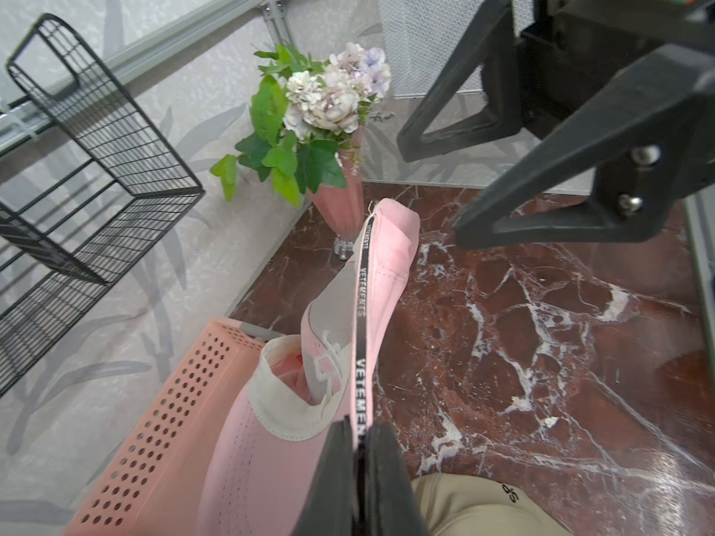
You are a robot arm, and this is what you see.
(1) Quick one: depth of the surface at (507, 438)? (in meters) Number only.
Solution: 0.358
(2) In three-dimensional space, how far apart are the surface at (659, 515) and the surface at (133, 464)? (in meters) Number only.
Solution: 0.609
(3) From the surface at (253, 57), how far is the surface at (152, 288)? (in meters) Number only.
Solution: 0.460
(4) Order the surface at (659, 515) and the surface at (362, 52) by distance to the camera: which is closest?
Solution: surface at (659, 515)
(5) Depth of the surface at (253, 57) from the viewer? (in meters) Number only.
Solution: 0.607
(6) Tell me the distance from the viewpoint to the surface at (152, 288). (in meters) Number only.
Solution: 0.512
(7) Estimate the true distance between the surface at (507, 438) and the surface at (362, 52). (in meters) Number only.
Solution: 0.517
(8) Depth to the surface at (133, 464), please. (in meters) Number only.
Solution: 0.413
